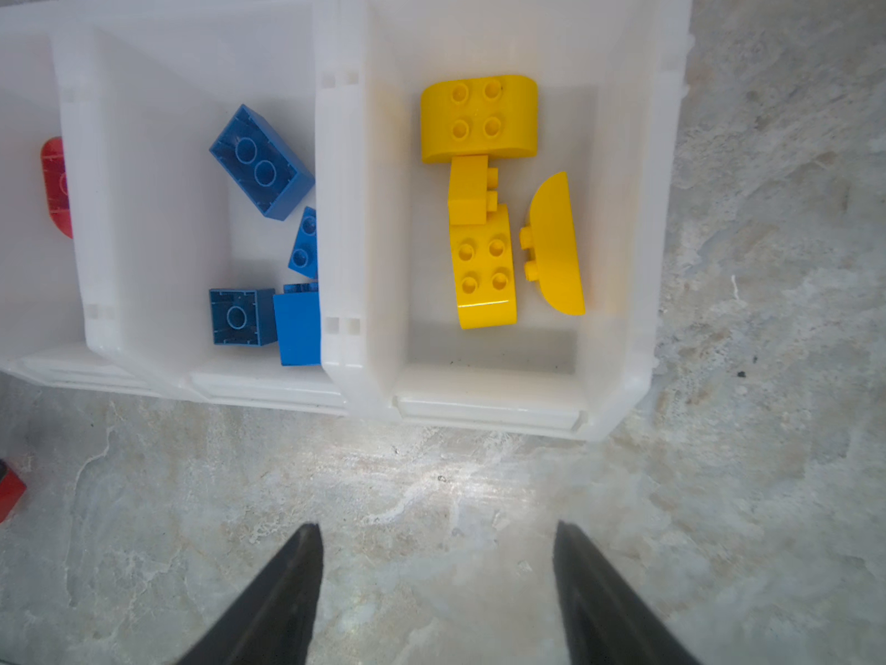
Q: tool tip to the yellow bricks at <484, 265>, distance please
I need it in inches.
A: 5.3
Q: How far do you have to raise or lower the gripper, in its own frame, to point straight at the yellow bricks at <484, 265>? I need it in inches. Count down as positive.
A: -1.1
